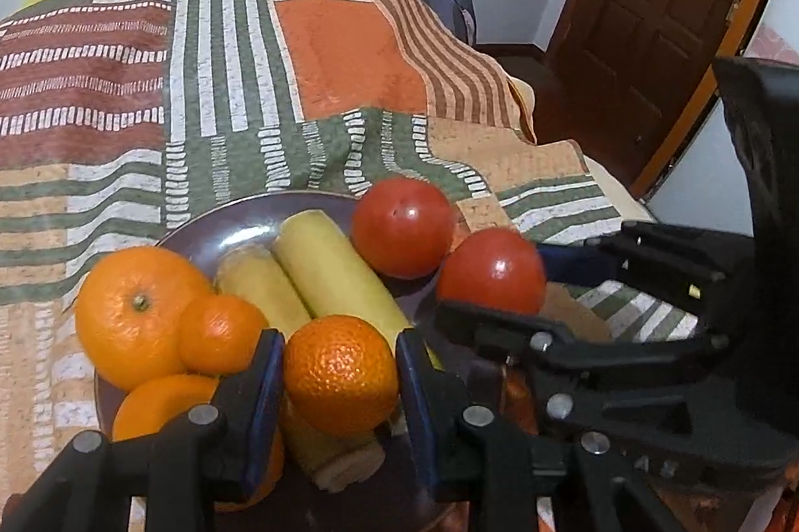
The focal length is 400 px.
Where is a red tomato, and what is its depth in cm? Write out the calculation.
Pixel: (404, 224)
Endpoints: (353, 216), (451, 239)
Apparent size = √((451 − 353)² + (239 − 216)²) = 101 px
Real size ≈ 4.7 cm
Distance = focal length × real size ÷ apparent size = 400 × 4.7 ÷ 101 = 18.6 cm
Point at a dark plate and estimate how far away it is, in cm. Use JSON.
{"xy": [301, 529], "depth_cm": 12.9}
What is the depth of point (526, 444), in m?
0.066
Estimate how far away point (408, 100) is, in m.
0.319
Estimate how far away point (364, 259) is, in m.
0.186
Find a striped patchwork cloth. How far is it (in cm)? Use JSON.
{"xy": [157, 93], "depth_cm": 27.9}
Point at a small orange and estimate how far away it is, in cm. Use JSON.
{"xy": [340, 366], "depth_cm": 10.3}
